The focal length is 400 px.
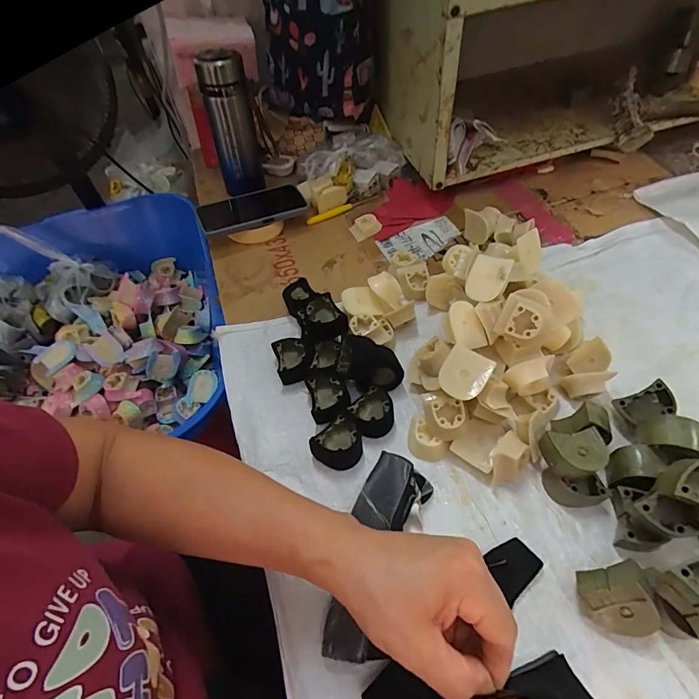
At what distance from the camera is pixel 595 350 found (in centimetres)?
42.9

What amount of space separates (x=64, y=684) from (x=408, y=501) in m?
0.249

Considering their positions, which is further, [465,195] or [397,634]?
[465,195]

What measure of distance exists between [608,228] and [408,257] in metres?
0.296

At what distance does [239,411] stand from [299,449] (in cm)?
8.9

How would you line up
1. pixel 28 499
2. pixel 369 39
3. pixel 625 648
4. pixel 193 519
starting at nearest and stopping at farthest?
pixel 28 499 → pixel 193 519 → pixel 625 648 → pixel 369 39

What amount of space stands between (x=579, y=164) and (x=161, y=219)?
78.8 centimetres

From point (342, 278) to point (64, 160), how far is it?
519mm

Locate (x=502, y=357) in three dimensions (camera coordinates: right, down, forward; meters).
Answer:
(0.156, 0.008, 0.412)

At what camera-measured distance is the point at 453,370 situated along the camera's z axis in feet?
1.259

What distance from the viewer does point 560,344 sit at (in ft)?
1.427

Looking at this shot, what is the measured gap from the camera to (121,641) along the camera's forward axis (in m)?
0.208

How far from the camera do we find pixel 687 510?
1.006 feet

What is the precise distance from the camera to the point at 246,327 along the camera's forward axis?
511mm

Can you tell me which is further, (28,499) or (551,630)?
(551,630)

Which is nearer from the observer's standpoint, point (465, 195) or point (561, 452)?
point (561, 452)

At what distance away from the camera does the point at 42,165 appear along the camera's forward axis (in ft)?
2.139

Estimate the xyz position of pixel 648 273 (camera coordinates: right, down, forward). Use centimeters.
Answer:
(38.7, -9.8, 52.3)

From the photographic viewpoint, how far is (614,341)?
46.0cm

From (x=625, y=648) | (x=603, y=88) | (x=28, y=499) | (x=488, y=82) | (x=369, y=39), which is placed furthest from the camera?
(x=488, y=82)

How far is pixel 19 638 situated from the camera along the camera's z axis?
0.172m

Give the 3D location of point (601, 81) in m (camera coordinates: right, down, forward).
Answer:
(0.425, -0.453, 0.682)

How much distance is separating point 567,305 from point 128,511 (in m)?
0.413
